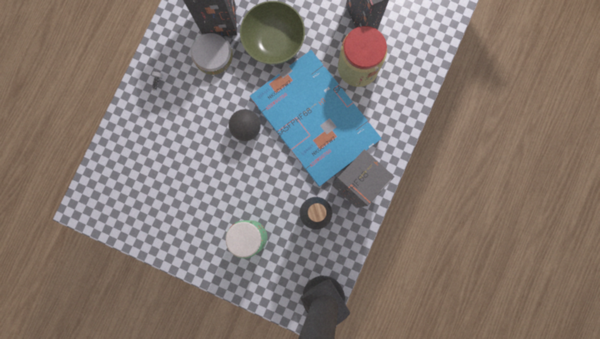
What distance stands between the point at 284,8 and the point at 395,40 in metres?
0.250

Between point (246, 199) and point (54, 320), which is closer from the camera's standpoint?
point (246, 199)

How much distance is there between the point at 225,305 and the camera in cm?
175.7

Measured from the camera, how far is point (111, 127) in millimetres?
1085

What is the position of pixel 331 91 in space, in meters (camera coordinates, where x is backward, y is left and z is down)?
(-1.068, -0.066, -0.165)

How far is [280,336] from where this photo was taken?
5.726 feet

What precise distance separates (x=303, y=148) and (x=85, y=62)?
3.824 ft

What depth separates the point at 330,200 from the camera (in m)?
1.065

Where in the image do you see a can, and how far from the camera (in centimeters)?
(211, 53), 106.2 centimeters

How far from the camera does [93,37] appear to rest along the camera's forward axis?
73.01 inches

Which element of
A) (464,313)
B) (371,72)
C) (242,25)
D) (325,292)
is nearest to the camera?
(325,292)

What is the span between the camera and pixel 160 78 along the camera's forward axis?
108.3 cm

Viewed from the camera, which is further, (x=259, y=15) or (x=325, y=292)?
(x=259, y=15)

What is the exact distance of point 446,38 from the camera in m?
1.096

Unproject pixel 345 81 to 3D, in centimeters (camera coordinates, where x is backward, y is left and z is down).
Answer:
(-107.7, -9.7, -18.7)

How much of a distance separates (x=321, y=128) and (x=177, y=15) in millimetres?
402

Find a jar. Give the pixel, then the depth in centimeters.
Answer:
(245,239), 92.9 centimeters

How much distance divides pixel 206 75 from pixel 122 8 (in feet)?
3.198

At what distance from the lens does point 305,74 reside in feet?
3.517
